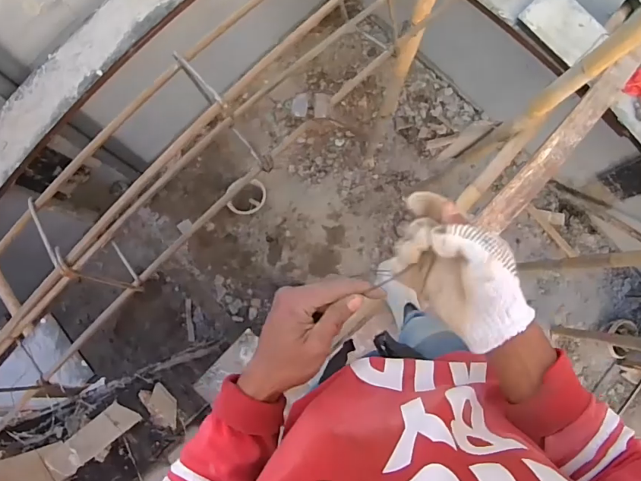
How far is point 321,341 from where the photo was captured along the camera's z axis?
16.68 inches

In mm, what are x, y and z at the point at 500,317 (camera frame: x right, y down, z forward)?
(158, 72, 388)

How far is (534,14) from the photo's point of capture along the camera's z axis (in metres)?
1.590

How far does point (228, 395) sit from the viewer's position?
0.426 metres

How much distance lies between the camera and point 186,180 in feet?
11.329

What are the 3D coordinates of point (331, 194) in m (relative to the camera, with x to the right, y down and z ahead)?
(0.085, -0.356, 3.615)

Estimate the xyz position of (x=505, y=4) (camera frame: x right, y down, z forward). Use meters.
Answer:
(0.769, -0.947, 1.623)

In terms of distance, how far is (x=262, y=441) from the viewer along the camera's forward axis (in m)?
0.429

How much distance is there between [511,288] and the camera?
0.389 metres

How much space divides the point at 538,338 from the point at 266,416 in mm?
271

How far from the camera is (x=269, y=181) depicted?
143.21 inches

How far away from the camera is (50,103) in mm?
1623

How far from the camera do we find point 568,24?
1.587 meters
